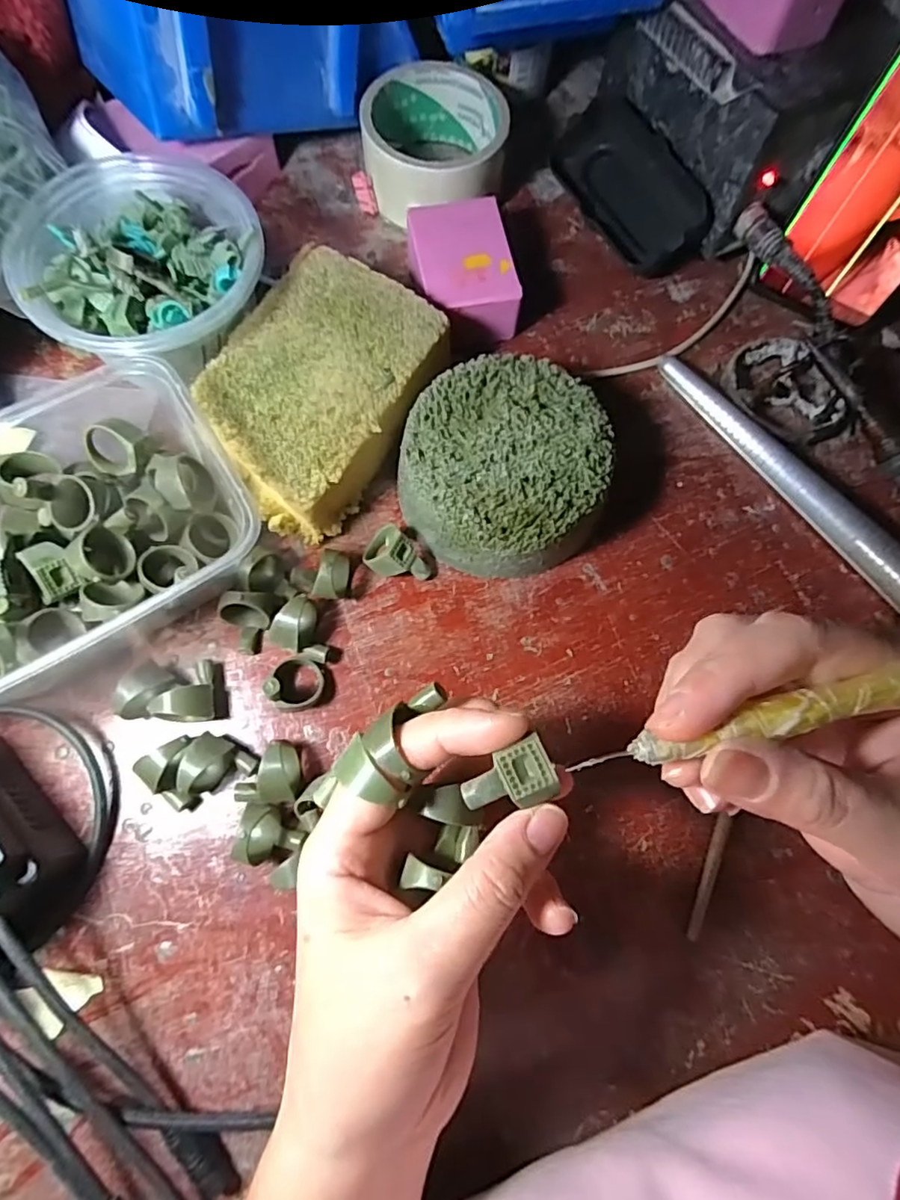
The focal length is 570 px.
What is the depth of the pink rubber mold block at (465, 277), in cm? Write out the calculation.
Opposite edges: (494, 197), (494, 339)
Real size ≈ 8.3 cm
Apparent size = 339 - 197 = 142 px
Depth = focal length · real size / apparent size = 570 · 8.3 / 142 = 33.3 cm
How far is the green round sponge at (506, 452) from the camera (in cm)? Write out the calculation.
Opposite edges: (506, 353), (506, 578)
Real size ≈ 11.5 cm
Apparent size = 578 - 353 = 225 px
Depth = focal length · real size / apparent size = 570 · 11.5 / 225 = 29.1 cm
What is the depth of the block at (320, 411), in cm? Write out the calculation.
Opposite edges: (410, 289), (263, 520)
Real size ≈ 14.4 cm
Apparent size = √((410 - 263)² + (520 - 289)²) = 274 px
Depth = focal length · real size / apparent size = 570 · 14.4 / 274 = 30.0 cm
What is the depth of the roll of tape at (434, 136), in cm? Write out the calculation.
Opposite edges: (404, 64), (403, 229)
Real size ≈ 10.1 cm
Apparent size = √((404 - 403)² + (229 - 64)²) = 165 px
Depth = focal length · real size / apparent size = 570 · 10.1 / 165 = 34.9 cm
